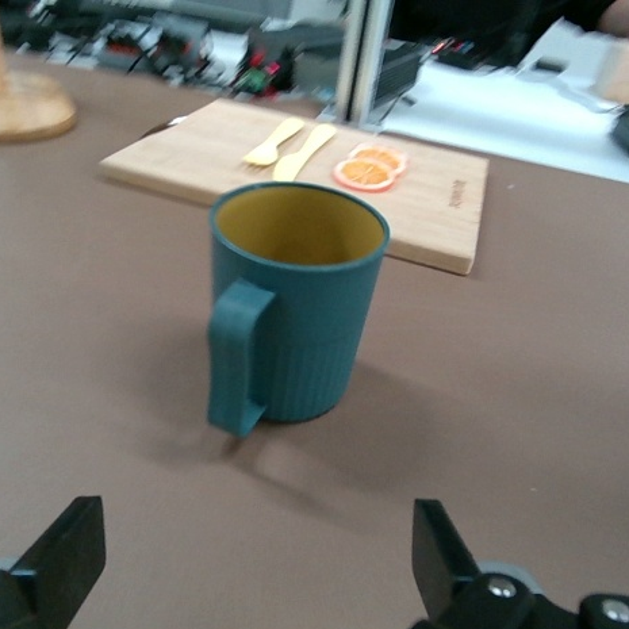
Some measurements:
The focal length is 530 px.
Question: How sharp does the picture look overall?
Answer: Slightly soft and grainy

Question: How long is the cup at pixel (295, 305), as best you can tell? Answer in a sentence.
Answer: A ruler laid along the cup at pixel (295, 305) would read about 12.1 centimetres.

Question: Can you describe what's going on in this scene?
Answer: A teal mug with a yellowish interior stands on a brown tabletop, in front of a wooden board holding a small fork, a small spoon and citrus slices. Black gripper jaws reach in from the bottom corners. Behind the table is a cluttered area with cables and equipment, and part of a person shows at the top right.

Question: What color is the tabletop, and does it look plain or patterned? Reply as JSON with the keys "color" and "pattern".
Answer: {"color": "brown", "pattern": "plain"}

